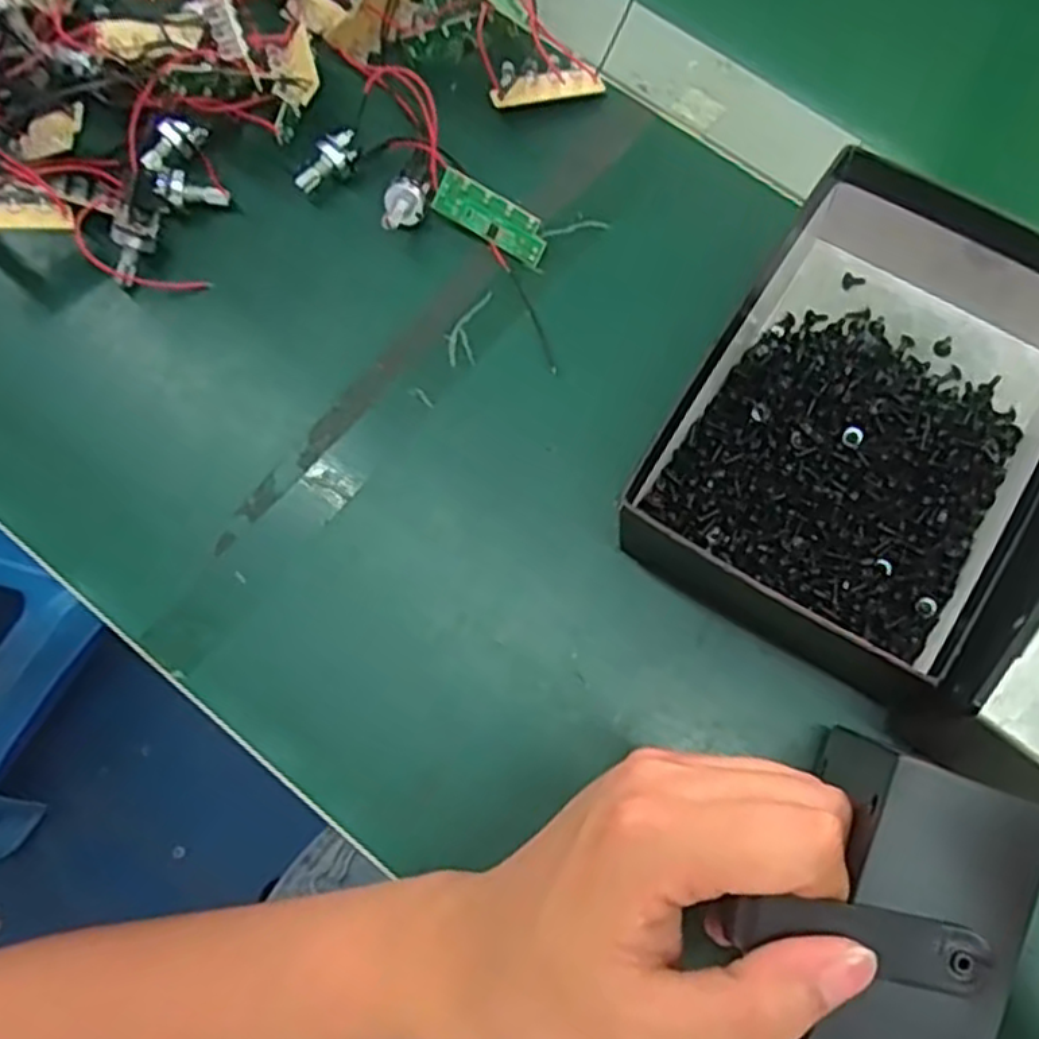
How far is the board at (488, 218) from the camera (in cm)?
35.1
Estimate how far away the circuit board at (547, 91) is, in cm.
37.1
